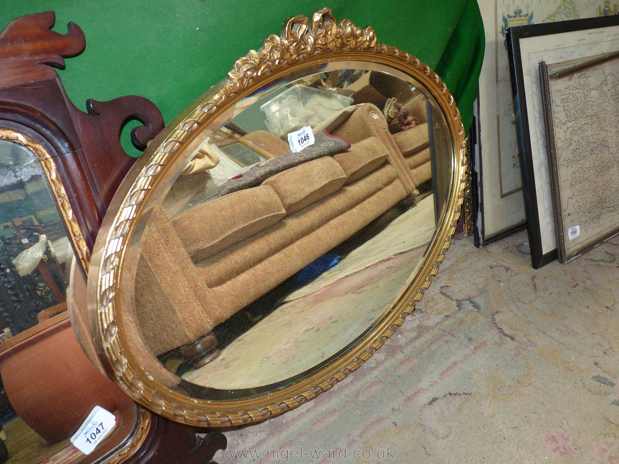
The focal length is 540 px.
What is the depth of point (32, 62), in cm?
74.7
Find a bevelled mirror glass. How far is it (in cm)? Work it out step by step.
Location: (277, 228)
Endpoints: (137, 398), (413, 58)
Apparent size = √((413 − 137)² + (398 − 58)²) = 438 px
Actual size ≈ 75.9 cm
Distance = focal length × actual size / apparent size = 540 × 75.9 / 438 = 93.6 cm
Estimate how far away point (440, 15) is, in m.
1.187
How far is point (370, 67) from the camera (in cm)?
97.7
